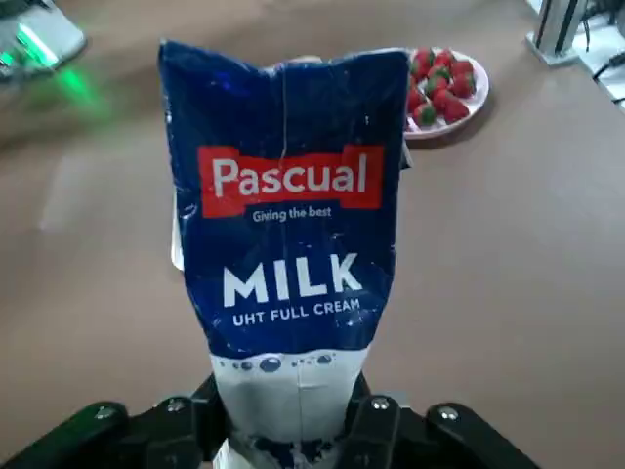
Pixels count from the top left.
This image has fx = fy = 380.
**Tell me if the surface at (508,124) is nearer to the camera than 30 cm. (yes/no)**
no

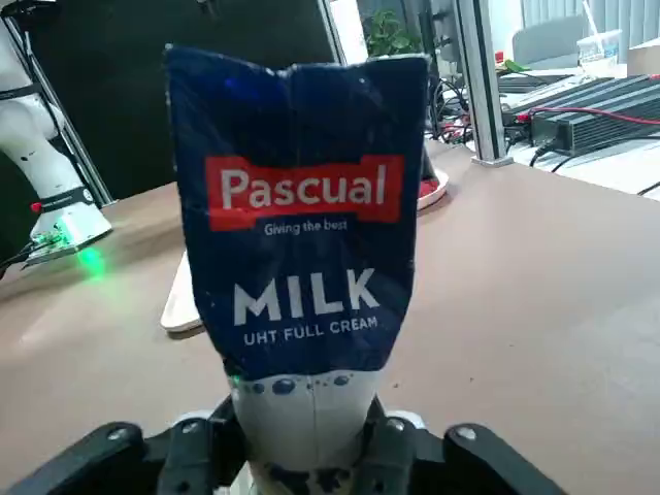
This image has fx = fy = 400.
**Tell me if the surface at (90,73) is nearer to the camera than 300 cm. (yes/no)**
yes

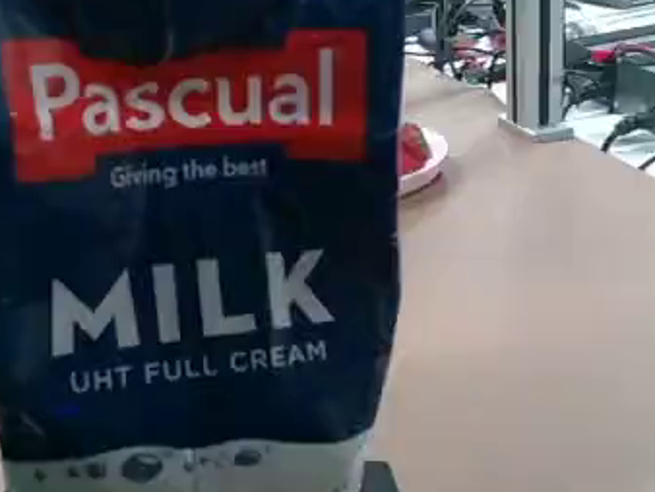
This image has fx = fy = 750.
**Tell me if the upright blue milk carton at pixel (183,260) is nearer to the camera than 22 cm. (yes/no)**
yes

